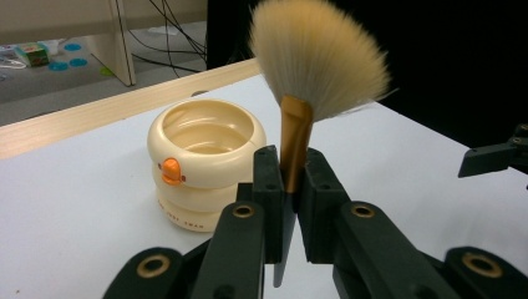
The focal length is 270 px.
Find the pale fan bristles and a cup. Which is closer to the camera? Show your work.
Pale fan bristles: at (316, 56), depth: about 7.6 cm
Cup: at (204, 162), depth: about 20.0 cm
Compare the depths: 7.6 < 20.0
Closer to the camera: pale fan bristles
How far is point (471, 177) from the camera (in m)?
0.382
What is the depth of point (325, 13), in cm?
7.7
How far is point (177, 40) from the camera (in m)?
2.239
